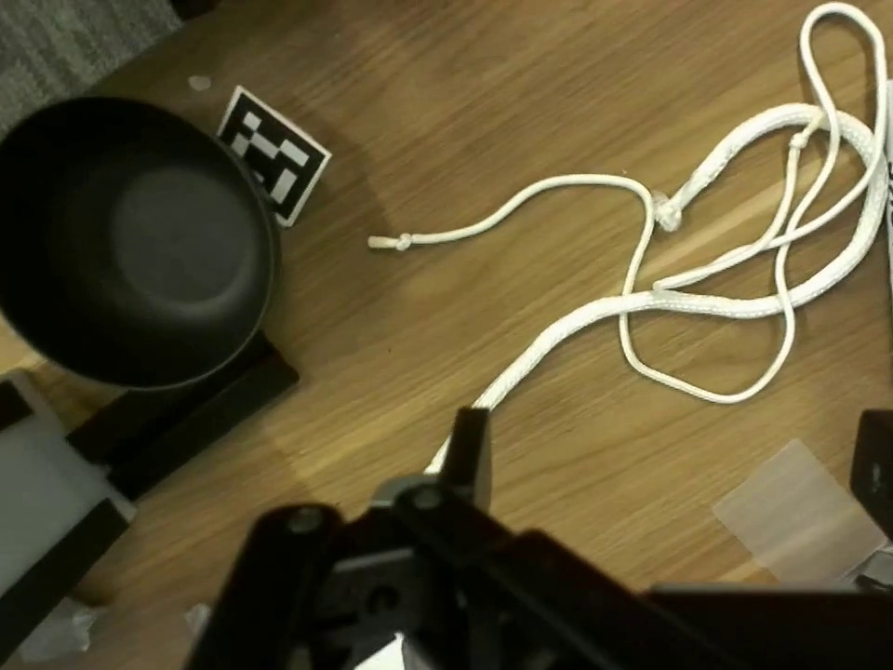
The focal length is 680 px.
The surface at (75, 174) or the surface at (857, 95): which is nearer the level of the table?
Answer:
The surface at (857, 95) is lower.
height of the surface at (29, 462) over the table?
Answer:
Its height is 2.3 in.
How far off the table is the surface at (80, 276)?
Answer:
It's 1.0 in up.
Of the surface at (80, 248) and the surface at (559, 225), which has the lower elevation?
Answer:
The surface at (559, 225) is lower.
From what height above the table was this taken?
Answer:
The camera is at 19.2 in.
